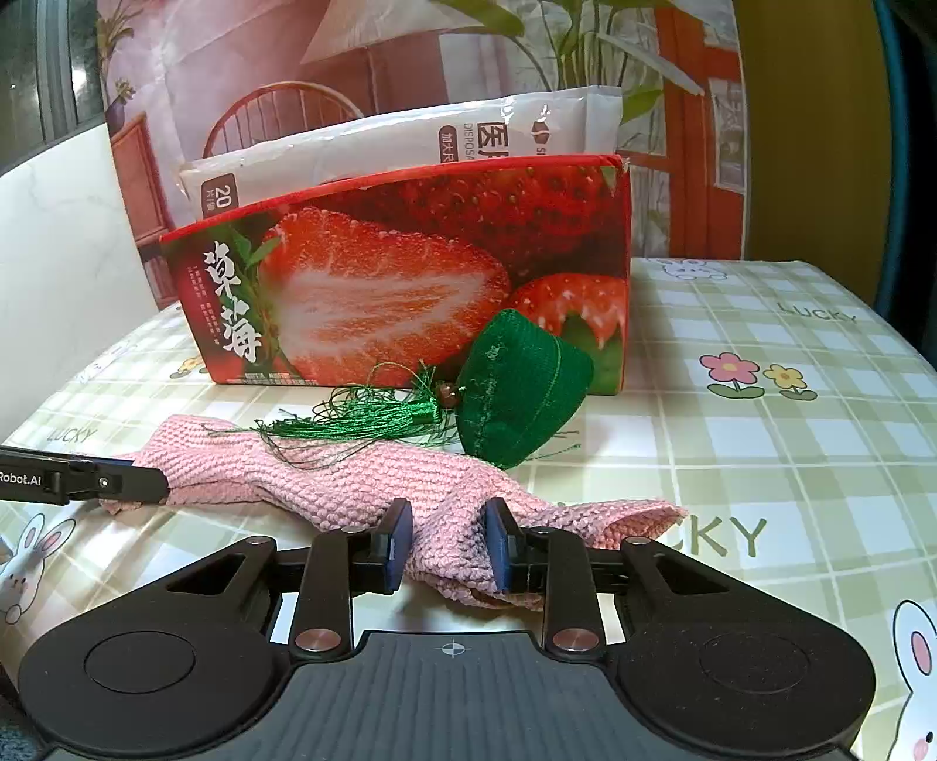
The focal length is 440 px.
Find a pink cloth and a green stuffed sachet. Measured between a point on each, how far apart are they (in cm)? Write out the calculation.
Pink cloth: pixel (209, 469), depth ~ 19.1 cm
Green stuffed sachet: pixel (525, 381), depth ~ 17.8 cm
Offset in the image plane ~ 15.4 cm
Depth offset = 19.1 - 17.8 = 1.3 cm
Total distance = sqrt(offset in the image plane**2 + depth offset**2) = sqrt(15.4**2 + 1.3**2) = 15.5 cm
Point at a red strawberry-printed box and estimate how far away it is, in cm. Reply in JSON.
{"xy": [323, 284], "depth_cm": 23.9}
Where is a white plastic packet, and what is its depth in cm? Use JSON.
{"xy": [577, 120], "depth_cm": 17.7}
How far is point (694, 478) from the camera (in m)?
0.175
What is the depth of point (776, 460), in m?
0.169
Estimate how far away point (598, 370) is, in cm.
22.6
